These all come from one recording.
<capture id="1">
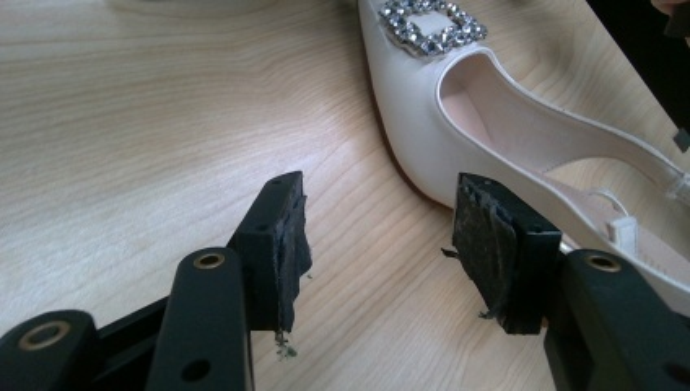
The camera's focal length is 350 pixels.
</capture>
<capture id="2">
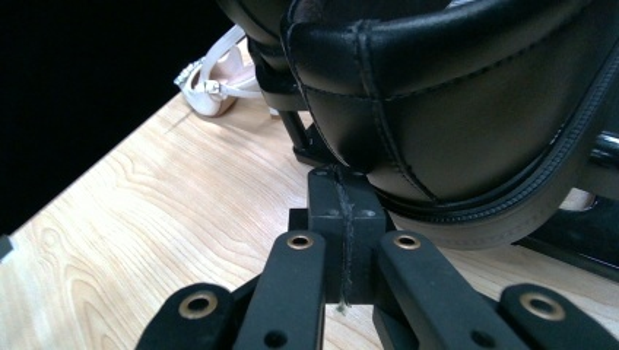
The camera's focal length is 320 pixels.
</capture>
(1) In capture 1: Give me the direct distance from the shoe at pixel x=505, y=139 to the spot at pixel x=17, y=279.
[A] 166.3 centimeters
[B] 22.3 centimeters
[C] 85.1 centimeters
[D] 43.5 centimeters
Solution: B
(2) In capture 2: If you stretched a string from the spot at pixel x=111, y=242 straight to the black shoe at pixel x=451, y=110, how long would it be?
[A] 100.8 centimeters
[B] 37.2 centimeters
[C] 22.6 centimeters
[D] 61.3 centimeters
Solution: B
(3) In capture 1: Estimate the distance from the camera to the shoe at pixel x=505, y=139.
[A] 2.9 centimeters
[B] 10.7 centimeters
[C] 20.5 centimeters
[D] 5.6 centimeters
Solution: C
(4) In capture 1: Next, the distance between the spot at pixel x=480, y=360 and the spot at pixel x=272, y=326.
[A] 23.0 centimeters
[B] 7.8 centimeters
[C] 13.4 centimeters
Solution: C
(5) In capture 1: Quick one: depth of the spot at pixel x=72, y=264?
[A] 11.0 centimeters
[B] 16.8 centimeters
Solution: A
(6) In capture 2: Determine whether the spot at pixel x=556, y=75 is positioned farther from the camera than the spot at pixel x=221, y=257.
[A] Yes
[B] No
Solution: B
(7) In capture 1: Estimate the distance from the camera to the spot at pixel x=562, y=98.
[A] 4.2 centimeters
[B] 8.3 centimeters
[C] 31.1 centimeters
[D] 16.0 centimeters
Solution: C
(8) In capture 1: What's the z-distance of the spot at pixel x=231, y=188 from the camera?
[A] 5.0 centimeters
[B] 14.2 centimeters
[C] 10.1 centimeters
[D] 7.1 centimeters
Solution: B
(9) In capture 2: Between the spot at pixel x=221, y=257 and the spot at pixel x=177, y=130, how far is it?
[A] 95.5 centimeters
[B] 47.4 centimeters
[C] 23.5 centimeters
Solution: C
